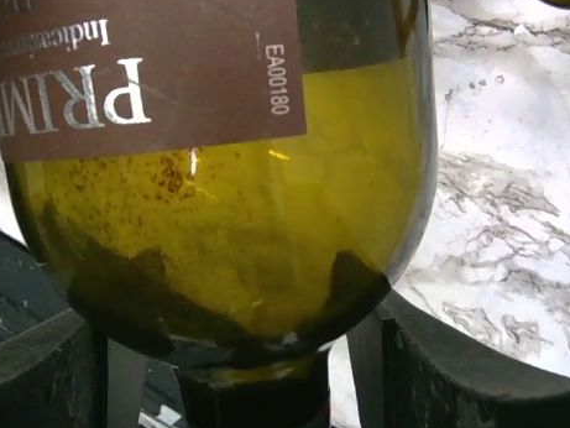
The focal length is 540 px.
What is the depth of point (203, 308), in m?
0.079
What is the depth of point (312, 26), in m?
0.073
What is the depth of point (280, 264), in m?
0.078
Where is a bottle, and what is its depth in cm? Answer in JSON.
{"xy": [207, 36], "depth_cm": 6.9}
